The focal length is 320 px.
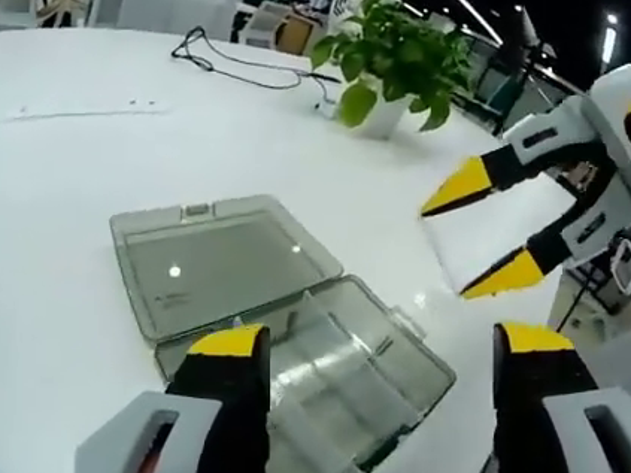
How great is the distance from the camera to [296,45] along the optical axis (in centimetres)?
358.4

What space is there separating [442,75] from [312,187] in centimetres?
36.0

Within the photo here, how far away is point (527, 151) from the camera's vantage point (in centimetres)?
14.6

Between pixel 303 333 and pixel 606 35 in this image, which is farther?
pixel 606 35

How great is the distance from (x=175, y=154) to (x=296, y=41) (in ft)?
13.15

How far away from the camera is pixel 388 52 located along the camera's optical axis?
510 millimetres

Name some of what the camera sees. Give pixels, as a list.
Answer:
- clear divider (490,235)

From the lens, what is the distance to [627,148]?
99mm

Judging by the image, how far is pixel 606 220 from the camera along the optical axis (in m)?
0.12

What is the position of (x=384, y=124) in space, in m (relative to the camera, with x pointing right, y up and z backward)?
(0.142, 0.237, -0.627)

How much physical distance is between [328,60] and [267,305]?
1.695ft

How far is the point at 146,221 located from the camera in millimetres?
226

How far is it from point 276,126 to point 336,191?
18.5cm

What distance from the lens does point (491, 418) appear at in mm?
213

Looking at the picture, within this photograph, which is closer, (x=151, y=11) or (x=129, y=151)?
(x=129, y=151)

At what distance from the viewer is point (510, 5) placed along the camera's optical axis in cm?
315.0

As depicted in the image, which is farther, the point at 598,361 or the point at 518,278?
the point at 598,361

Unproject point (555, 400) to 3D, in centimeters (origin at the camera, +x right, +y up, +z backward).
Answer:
(5.6, -4.5, -5.4)
